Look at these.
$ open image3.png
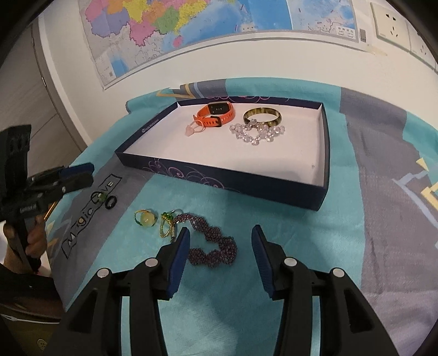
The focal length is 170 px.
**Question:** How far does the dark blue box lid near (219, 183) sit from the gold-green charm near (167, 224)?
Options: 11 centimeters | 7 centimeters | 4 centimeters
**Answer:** 7 centimeters

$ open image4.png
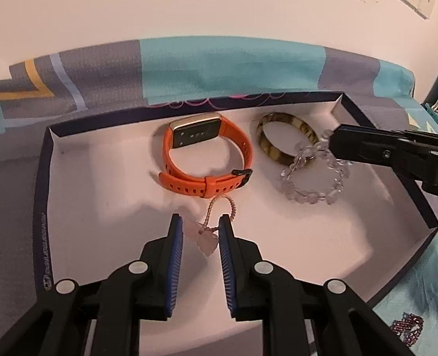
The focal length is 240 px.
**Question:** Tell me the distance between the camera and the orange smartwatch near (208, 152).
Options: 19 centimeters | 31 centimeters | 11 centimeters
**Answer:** 19 centimeters

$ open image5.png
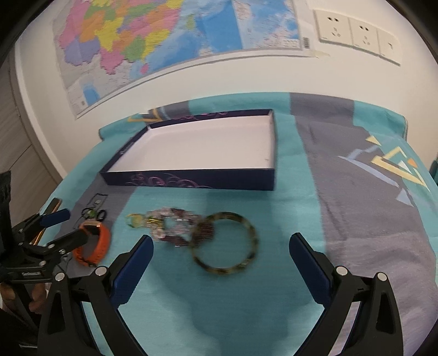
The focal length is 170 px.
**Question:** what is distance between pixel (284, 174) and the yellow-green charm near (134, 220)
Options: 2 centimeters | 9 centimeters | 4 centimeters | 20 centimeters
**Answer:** 20 centimeters

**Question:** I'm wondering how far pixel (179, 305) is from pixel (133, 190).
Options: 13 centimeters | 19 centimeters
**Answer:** 19 centimeters

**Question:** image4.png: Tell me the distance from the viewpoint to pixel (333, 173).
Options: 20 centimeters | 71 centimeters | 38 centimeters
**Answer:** 20 centimeters

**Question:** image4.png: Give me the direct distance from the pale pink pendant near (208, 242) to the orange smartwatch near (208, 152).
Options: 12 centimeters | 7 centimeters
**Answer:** 7 centimeters

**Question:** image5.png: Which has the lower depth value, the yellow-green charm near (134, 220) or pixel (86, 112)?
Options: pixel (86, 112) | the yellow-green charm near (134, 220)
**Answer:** the yellow-green charm near (134, 220)

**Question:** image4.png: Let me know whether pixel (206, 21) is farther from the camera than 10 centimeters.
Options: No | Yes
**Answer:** Yes

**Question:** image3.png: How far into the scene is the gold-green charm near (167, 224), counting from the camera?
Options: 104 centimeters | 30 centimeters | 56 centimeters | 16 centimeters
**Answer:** 16 centimeters

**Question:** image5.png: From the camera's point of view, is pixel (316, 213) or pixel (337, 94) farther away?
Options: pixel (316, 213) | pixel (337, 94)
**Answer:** pixel (337, 94)

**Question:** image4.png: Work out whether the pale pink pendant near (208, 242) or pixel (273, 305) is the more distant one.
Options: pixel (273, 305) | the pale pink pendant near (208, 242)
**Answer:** the pale pink pendant near (208, 242)

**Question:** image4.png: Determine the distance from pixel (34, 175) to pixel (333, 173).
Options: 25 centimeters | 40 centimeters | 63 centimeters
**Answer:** 25 centimeters

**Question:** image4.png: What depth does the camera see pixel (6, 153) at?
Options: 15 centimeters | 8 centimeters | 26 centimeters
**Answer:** 15 centimeters

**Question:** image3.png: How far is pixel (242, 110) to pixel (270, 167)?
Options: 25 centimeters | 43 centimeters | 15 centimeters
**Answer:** 15 centimeters

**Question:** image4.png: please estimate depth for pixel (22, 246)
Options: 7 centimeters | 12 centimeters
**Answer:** 12 centimeters

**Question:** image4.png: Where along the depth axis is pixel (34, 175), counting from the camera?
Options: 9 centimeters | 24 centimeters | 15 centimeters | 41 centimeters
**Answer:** 15 centimeters

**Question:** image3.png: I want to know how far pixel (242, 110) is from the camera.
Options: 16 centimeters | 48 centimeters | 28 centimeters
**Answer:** 28 centimeters

